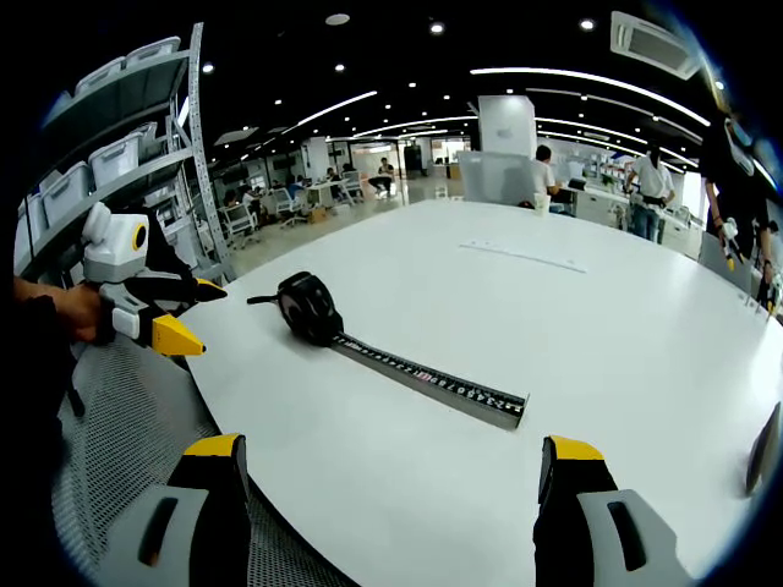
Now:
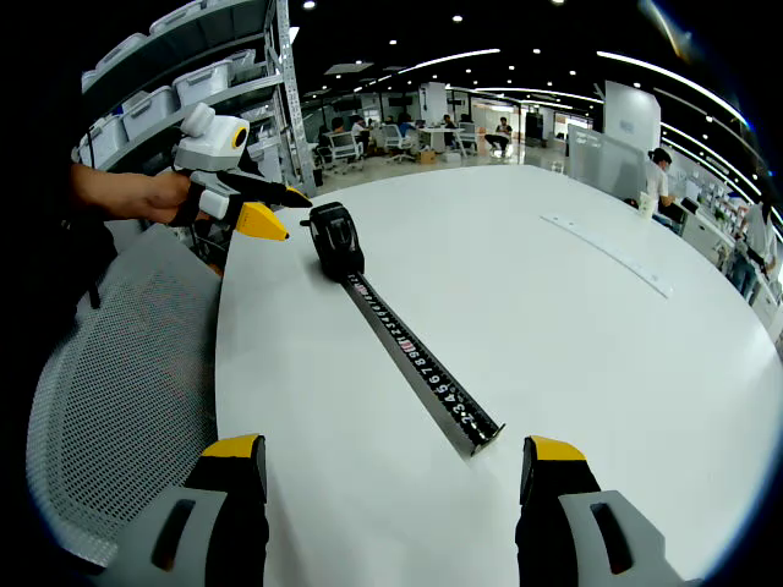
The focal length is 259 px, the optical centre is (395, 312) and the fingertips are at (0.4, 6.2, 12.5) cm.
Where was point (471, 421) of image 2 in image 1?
[504, 405]
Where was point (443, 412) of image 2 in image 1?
[478, 408]
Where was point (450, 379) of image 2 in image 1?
[473, 385]
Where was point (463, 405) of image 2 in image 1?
[492, 397]
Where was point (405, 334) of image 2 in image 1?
[416, 368]
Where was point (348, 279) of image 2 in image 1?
[334, 341]
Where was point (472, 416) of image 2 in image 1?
[503, 401]
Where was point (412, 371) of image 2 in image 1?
[439, 392]
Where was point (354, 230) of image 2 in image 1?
[329, 295]
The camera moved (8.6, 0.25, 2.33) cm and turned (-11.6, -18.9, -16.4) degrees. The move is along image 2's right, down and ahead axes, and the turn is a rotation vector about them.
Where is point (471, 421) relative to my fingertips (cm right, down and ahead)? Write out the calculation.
In image 1: (504, 405)
Lens distortion: large, but it mostly cancels out here
With the camera's turn undone = (504, 405) rotated by (11.6, 18.9, 16.4) degrees = (581, 405)
Parallax in x = 581 − 471 = 110 px
Pixels from centre = 581 − 395 = 186 px
Depth = (focal length × move right − pixels from centre × move ahead) / parallax = (259 × 8.6 − 186 × 2.33) / 110 = (2227.4 − 433.38) / 110 = 1794.02 / 110 = 16.3 cm
Right of the camera ≈ 5.3 cm
Down from the camera ≈ 7.6 cm
From the fingertips = (right, down, depth) − fingertips = (5.3, 7.6, 16.3) − (0.4, 6.2, 12.5) = (4.9, 1.4, 3.8) cm
Between the fingers? no
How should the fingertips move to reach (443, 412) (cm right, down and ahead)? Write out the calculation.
In image 1: (478, 408)
Lens distortion: small
With the camera's turn undone = (478, 408) rotated by (11.6, 18.9, 16.4) degrees = (548, 396)
Parallax in x = 548 − 443 = 105 px
Pixels from centre = 548 − 395 = 153 px
Depth = (focal length × move right − pixels from centre × move ahead) / parallax = (259 × 8.6 − 153 × 2.33) / 105 = (2227.4 − 356.49) / 105 = 1870.91 / 105 = 17.8 cm
Right of the camera ≈ 3.5 cm
Down from the camera ≈ 7.4 cm
From the fingertips = (right, down, depth) − fingertips = (3.5, 7.4, 17.8) − (0.4, 6.2, 12.5) = (3.1, 1.2, 5.3) cm
Between the fingers? no
